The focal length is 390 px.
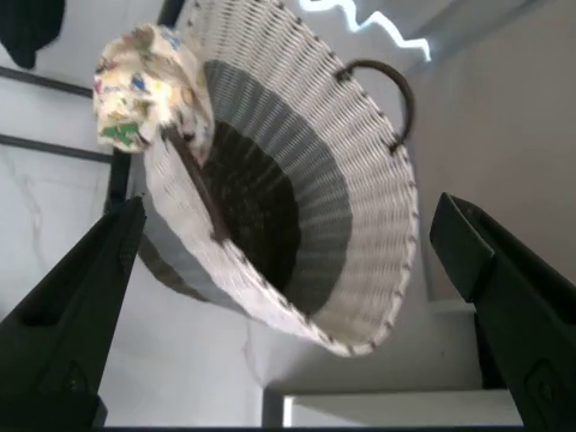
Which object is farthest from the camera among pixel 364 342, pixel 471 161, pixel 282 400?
pixel 471 161

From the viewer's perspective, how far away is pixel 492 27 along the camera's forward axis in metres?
1.162

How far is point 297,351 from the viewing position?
0.924m

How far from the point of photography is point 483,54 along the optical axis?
117.5cm

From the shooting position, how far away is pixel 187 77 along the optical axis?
15.17 inches

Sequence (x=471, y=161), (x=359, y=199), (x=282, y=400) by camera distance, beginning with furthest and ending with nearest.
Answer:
(x=471, y=161)
(x=282, y=400)
(x=359, y=199)

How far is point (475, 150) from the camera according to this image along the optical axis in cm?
114.7

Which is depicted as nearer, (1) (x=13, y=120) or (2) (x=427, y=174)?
(1) (x=13, y=120)

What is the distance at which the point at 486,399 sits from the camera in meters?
0.944

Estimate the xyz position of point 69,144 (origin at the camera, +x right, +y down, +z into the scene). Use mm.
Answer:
(-448, -146, 756)

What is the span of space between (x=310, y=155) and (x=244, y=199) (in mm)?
238

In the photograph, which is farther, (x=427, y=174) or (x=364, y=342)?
(x=427, y=174)

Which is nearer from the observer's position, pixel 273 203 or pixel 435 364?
pixel 273 203

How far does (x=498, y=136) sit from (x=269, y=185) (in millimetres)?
692

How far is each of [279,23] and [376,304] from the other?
42.4cm

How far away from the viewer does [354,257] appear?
63.7 centimetres

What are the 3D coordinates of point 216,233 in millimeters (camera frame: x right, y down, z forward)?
(-74, 18, 394)

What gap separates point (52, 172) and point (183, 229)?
1.400 feet

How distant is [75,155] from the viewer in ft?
2.474

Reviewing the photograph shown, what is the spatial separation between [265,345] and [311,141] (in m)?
0.479

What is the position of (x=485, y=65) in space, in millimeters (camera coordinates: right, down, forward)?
(576, -441, 1163)

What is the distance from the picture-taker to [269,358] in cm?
88.3

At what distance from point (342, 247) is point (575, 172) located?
26.02 inches
